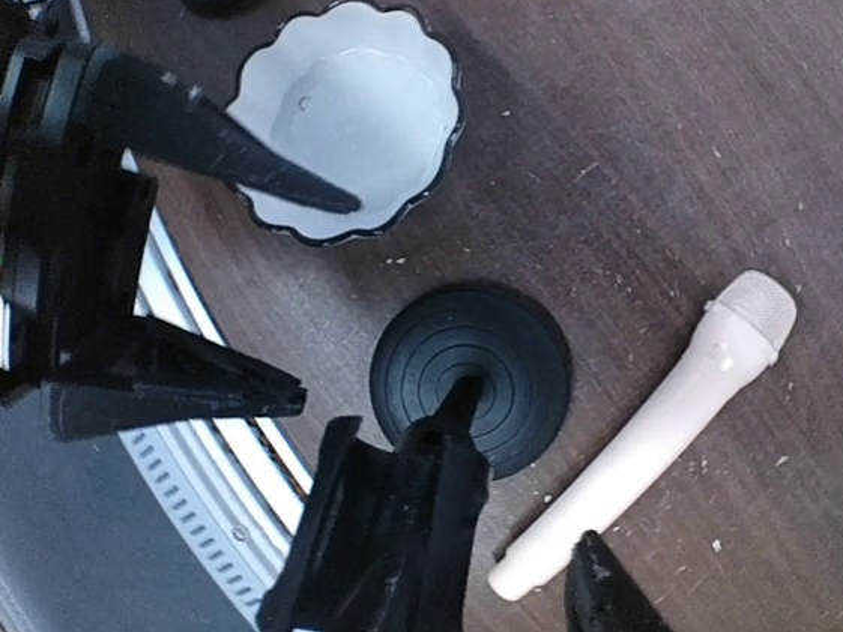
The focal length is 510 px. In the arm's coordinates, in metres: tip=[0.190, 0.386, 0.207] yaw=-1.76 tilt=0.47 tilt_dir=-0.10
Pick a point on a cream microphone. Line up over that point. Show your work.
Cream microphone: pixel (743, 331)
Where the gripper would land: (511, 400)
Gap right in the picture ≈ 0.119 m
Gap up in the picture ≈ 0.035 m
Picture right, in the arm's axes = (cos(yaw), sin(yaw)) = (cos(-1.76), sin(-1.76)) = (-0.188, -0.982)
Picture up, in the arm's axes = (-sin(yaw), cos(yaw)) = (0.982, -0.188)
Move = gap right × picture right + gap up × picture up = 0.119 × (-0.188, -0.982) + 0.035 × (0.982, -0.188) = (0.012, -0.123) m
Goal = tip + move = (0.190, 0.386) + (0.012, -0.123) = (0.202, 0.263) m
Length of the move = √(0.012² + (-0.123)²) = 0.124 m
Lined up before moving (within 0.02 m)? 0.124 ≥ 0.02, so no
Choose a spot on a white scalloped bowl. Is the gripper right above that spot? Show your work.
White scalloped bowl: pixel (352, 90)
Where the gripper would land: (511, 400)
Gap right in the picture ≈ -0.091 m
Gap up in the picture ≈ 0.181 m
Picture right, in the arm's axes = (cos(yaw), sin(yaw)) = (cos(-1.76), sin(-1.76)) = (-0.188, -0.982)
Picture up, in the arm's axes = (-sin(yaw), cos(yaw)) = (0.982, -0.188)
Move = gap right × picture right + gap up × picture up = -0.091 × (-0.188, -0.982) + 0.181 × (0.982, -0.188) = (0.195, 0.055) m
Goal = tip + move = (0.190, 0.386) + (0.195, 0.055) = (0.385, 0.441) m
Length of the move = √(0.195² + 0.055²) = 0.203 m
Lined up (within 0.02 m)? 0.203 ≥ 0.02, so no
